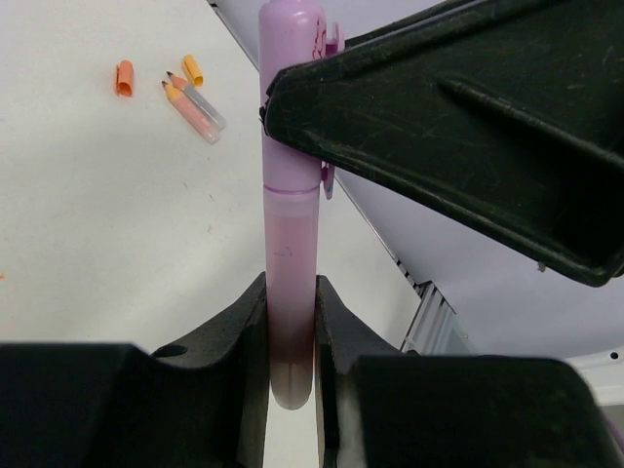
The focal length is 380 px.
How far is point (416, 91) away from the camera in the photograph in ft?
0.248

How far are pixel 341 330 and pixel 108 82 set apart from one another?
0.497 metres

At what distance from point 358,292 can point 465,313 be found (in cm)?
30.4

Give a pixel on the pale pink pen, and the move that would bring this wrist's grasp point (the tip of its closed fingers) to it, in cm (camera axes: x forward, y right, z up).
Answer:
(289, 234), offset (-4.8, 0.0, 1.8)

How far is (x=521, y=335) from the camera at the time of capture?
2.489 feet

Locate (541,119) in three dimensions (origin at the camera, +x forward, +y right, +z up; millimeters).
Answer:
(76, 46, 23)

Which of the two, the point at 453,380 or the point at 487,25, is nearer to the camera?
the point at 453,380

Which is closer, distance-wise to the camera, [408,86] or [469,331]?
[408,86]

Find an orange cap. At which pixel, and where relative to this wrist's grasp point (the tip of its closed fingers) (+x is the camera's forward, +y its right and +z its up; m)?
(124, 78), offset (0.307, -0.219, 0.208)

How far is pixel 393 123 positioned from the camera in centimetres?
7.8

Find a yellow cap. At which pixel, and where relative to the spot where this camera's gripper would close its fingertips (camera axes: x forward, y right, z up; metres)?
[193, 69], offset (0.395, -0.162, 0.257)

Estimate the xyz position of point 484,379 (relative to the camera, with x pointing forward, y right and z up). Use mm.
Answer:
(33, 15, -13)

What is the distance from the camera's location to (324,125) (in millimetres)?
78

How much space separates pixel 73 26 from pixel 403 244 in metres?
0.636

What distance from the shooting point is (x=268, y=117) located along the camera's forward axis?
80 millimetres

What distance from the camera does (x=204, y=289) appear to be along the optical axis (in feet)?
1.437

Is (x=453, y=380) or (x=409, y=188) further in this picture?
(x=409, y=188)

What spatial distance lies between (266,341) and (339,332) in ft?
0.057

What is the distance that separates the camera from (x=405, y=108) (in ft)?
0.252

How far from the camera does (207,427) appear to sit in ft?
0.133
